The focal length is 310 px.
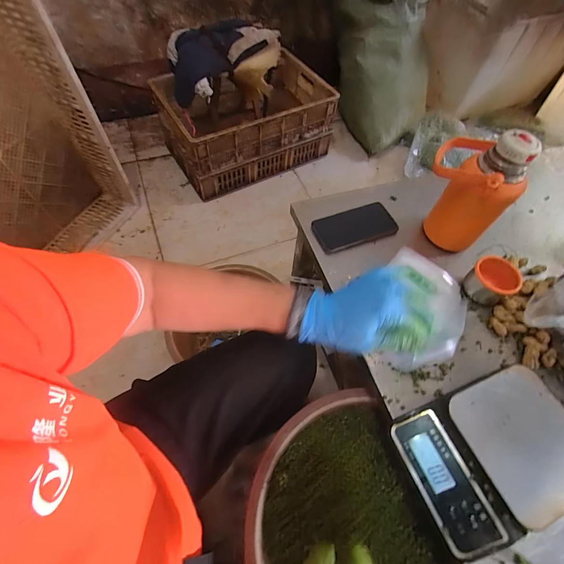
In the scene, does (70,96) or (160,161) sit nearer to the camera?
(70,96)

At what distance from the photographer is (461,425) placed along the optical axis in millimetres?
380

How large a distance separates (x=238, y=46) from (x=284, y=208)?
0.54 m

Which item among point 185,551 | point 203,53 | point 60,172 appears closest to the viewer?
point 185,551

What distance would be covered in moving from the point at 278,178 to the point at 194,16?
0.77 meters

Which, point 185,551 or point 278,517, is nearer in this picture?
point 185,551

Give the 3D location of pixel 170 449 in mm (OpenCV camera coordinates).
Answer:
(-149, 224, 417)

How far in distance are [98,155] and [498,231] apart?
1.18 metres

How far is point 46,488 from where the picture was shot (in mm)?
180

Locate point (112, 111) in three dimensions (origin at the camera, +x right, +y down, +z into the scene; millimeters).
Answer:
(-834, -836, 1537)

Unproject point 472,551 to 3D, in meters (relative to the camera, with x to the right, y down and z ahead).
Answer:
(0.206, 0.291, 0.338)

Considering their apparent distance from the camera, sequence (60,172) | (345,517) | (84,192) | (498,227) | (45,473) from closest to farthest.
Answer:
(45,473), (345,517), (498,227), (60,172), (84,192)

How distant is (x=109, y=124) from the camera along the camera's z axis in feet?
5.08

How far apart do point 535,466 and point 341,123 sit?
171.0 cm

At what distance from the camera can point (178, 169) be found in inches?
54.29

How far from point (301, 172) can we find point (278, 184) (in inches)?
6.01

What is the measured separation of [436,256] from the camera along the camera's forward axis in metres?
0.59

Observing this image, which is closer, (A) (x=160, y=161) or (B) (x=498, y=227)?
(B) (x=498, y=227)

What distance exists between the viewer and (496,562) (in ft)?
1.15

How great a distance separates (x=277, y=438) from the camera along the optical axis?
483 millimetres

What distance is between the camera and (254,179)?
4.303ft

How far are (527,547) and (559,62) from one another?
220.1 cm

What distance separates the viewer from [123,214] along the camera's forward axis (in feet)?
4.01
